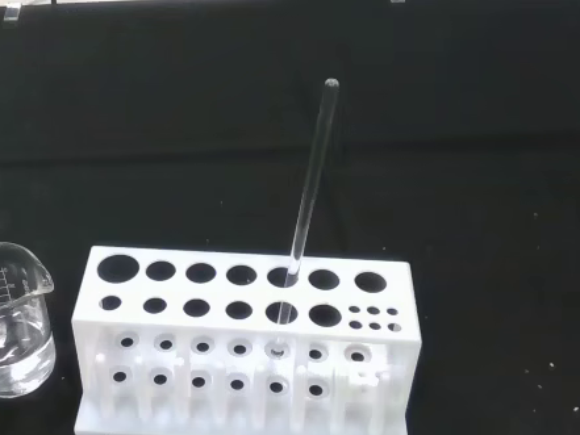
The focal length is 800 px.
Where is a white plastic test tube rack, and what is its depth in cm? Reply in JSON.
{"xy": [187, 358], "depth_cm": 54.9}
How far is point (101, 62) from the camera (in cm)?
94.3
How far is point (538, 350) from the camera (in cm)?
61.3
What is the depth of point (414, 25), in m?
0.989
